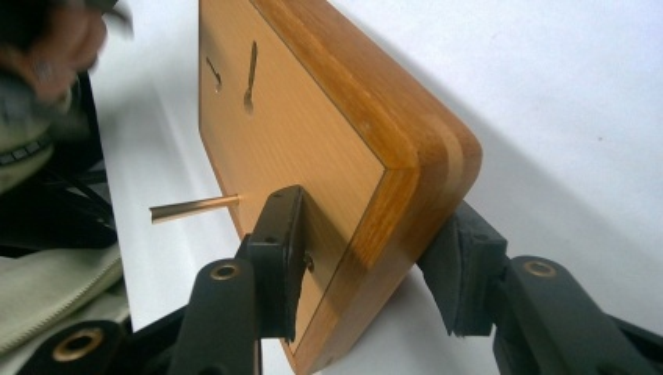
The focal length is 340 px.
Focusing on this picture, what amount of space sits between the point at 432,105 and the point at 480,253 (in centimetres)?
3.3

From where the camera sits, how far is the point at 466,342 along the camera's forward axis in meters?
0.131

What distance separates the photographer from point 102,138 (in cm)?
30.8

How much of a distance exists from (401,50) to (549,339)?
18.0 cm

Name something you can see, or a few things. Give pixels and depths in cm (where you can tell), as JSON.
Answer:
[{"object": "board", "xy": [313, 133], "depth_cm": 8.6}, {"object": "thin brass pin", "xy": [196, 210]}]

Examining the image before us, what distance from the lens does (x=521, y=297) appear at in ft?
0.200

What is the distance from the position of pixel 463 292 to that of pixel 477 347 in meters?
0.072

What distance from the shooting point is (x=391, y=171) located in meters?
0.064

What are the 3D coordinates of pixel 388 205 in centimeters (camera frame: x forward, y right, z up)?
(6.8, 1.1, -0.4)

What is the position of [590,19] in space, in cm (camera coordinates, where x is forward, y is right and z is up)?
(15.7, 12.1, 7.8)

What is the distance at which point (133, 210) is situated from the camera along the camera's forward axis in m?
0.250

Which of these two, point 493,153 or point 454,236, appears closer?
point 454,236

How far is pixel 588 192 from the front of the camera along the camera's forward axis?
13.2 centimetres

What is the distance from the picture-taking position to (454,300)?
7.5cm

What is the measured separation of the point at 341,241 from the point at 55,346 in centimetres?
5.5

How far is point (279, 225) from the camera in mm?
78

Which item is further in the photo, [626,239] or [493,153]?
[493,153]

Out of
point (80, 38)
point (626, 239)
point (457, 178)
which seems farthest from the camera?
point (80, 38)
